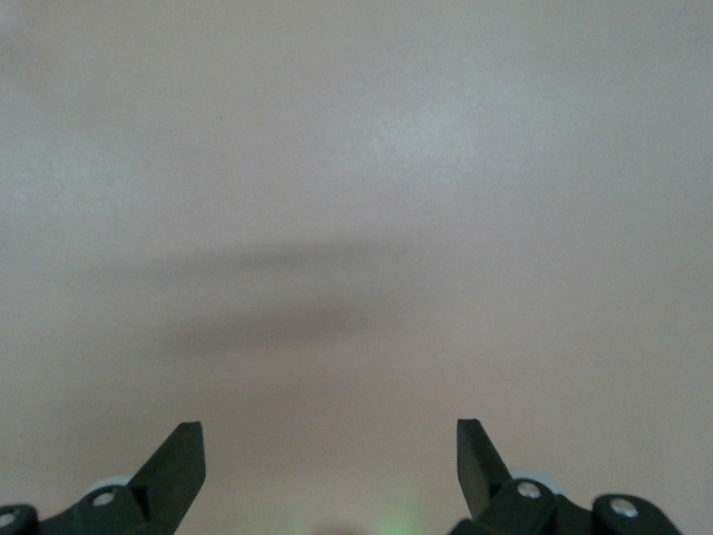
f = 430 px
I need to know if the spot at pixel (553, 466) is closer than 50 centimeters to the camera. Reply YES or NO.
NO
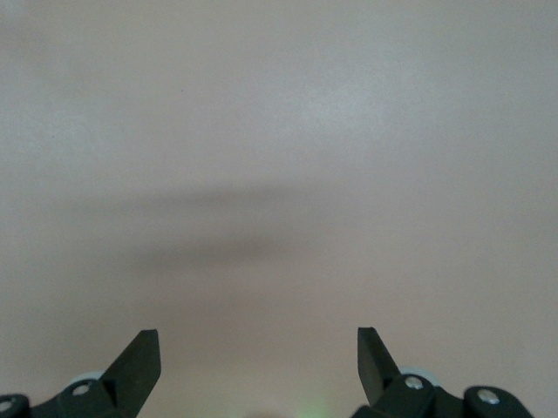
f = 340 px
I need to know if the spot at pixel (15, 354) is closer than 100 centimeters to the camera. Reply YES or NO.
YES
